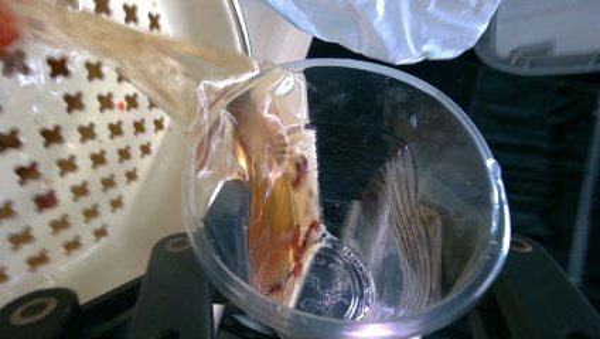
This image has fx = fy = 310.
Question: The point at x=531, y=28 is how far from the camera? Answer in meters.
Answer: About 0.271 m

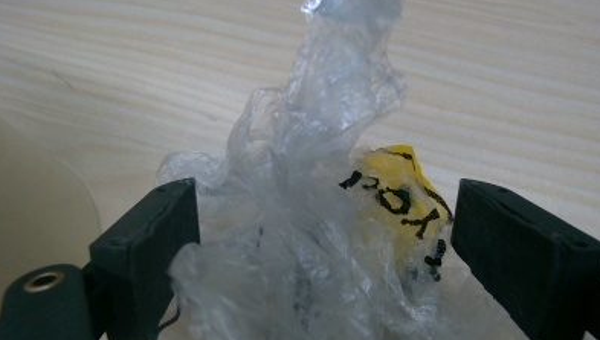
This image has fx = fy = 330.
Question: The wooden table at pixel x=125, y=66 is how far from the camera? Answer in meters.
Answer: About 0.185 m

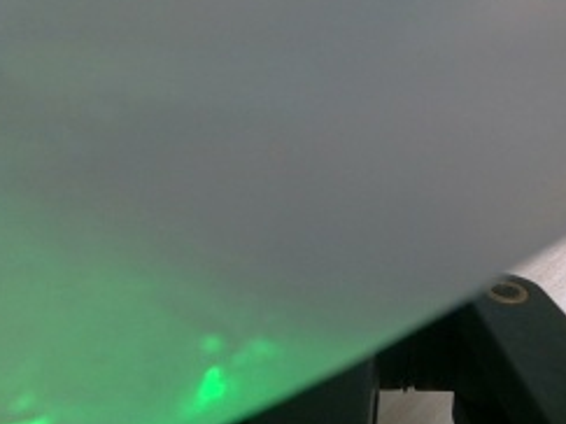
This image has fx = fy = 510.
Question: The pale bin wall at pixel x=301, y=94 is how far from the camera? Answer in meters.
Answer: About 0.137 m

